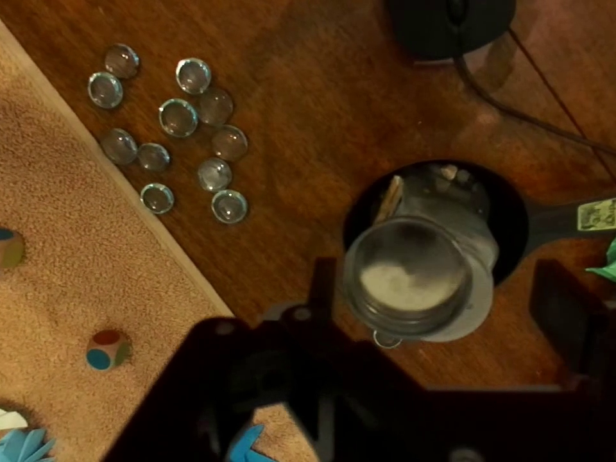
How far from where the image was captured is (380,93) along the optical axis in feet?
0.821

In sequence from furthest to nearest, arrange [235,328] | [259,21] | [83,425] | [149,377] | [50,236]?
[83,425] > [149,377] > [50,236] > [259,21] > [235,328]

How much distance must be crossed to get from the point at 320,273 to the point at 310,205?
13.6cm

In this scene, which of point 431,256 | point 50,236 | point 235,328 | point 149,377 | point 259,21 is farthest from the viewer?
point 149,377

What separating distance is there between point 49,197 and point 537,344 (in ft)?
1.037

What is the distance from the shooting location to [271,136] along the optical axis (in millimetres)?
268

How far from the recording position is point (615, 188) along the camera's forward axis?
0.251 meters

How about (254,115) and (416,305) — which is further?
(254,115)

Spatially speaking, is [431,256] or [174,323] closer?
[431,256]

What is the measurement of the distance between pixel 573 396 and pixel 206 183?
22.9 cm

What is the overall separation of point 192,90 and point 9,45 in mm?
102

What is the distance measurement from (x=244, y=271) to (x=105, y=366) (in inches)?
4.32

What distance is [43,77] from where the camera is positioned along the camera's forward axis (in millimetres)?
274

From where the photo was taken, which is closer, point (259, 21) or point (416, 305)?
point (416, 305)

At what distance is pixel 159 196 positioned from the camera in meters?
0.285

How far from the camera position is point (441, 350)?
30.2 centimetres

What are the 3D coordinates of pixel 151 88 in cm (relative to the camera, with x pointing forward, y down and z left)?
(26.8, -7.9, 8.6)

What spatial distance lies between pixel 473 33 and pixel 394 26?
37mm

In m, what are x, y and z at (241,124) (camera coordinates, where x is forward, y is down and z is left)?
(0.268, -0.060, 0.037)

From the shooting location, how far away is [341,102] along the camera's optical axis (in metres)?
0.255

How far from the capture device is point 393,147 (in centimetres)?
26.0

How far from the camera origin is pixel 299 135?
0.265 m

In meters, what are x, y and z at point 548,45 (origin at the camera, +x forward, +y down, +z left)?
(0.230, -0.094, -0.122)
